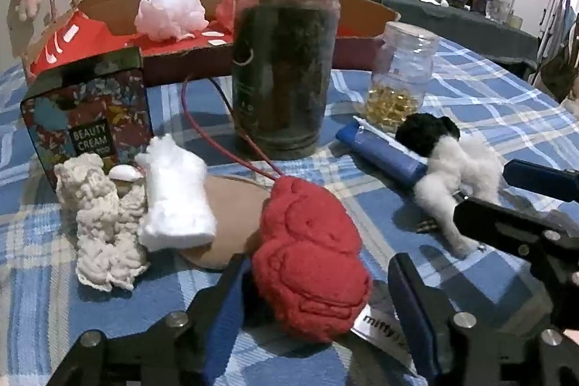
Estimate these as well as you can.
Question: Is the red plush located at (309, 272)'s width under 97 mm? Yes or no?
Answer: yes

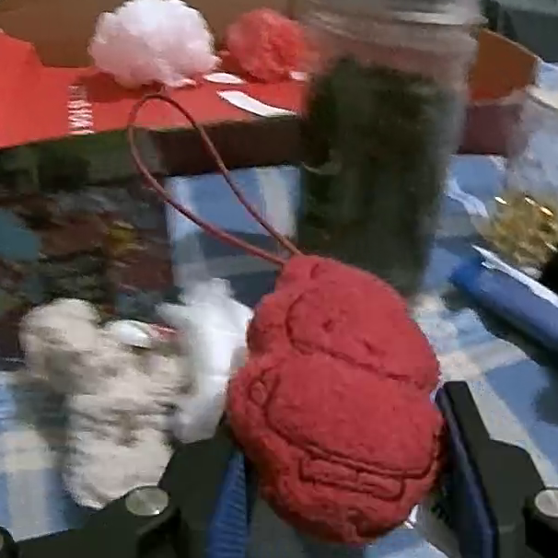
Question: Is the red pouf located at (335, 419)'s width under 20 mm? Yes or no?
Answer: no

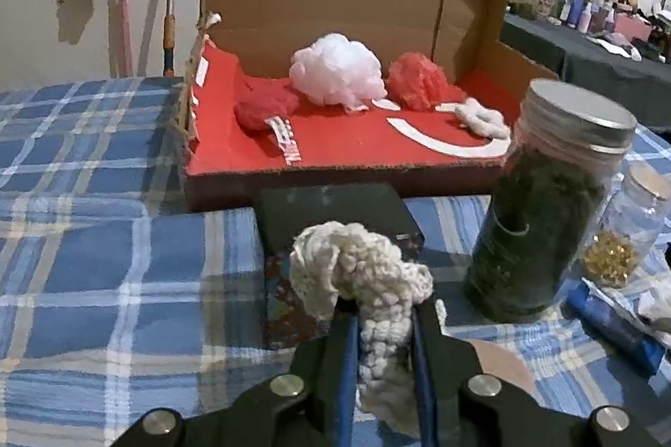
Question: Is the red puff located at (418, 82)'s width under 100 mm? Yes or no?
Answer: yes

